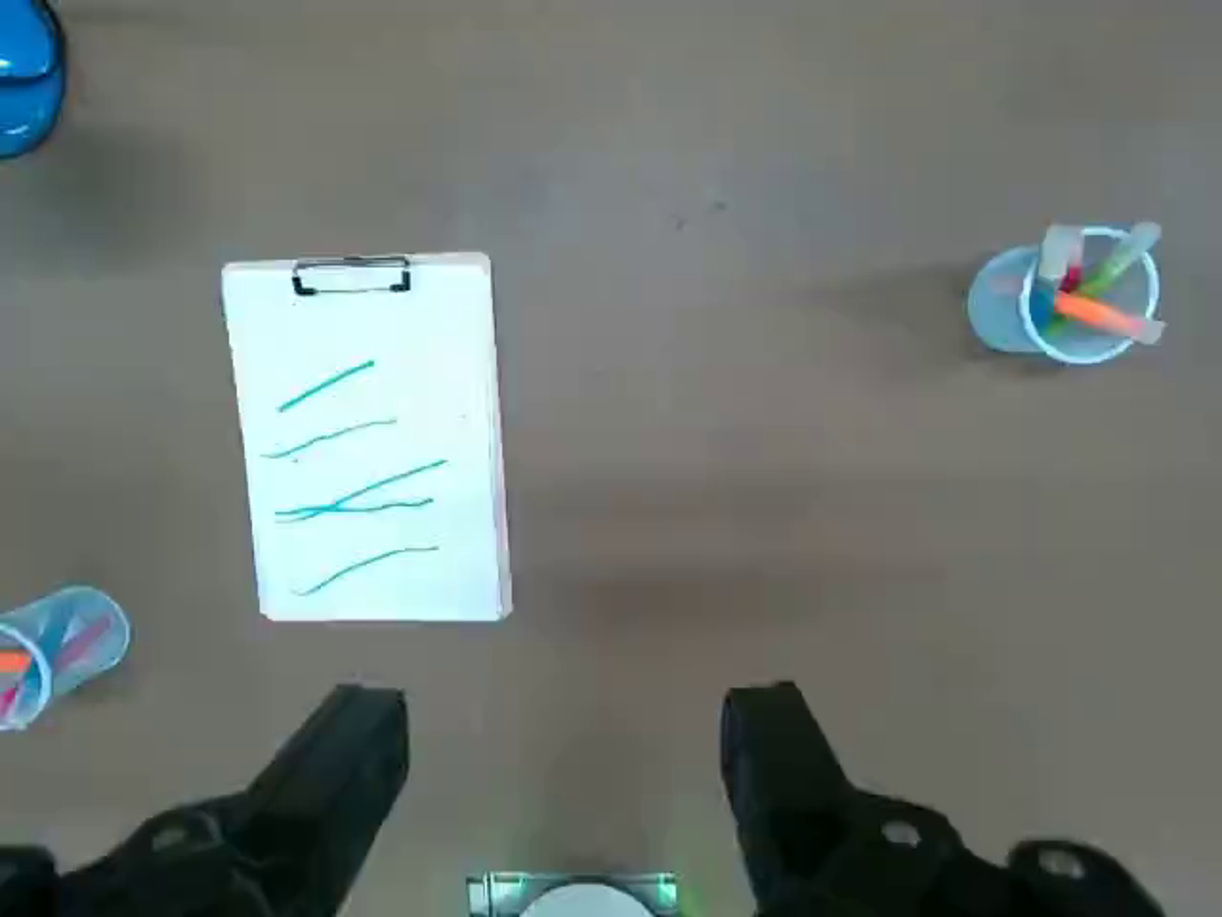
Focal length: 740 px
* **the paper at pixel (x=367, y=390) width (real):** 0.217 meters
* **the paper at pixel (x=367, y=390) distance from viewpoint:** 0.612 meters
